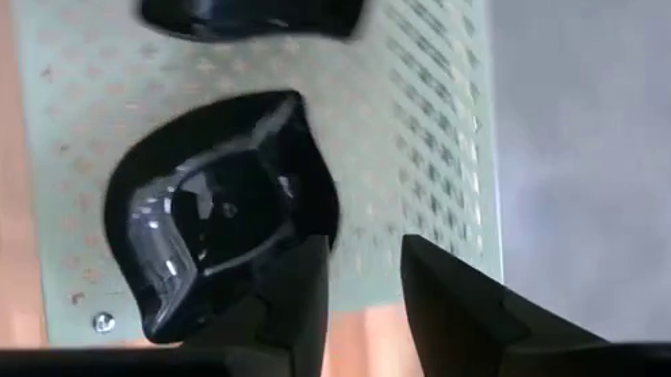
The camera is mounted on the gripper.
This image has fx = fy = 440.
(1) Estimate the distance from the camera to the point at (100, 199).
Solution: 0.186 metres
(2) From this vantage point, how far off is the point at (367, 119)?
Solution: 0.210 metres
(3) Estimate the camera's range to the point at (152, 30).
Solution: 0.186 metres
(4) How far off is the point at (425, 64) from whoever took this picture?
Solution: 0.214 metres
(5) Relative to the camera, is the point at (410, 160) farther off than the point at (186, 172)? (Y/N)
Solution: Y
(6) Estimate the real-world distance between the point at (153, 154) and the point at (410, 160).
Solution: 0.117 metres
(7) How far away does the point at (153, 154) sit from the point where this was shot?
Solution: 0.167 metres
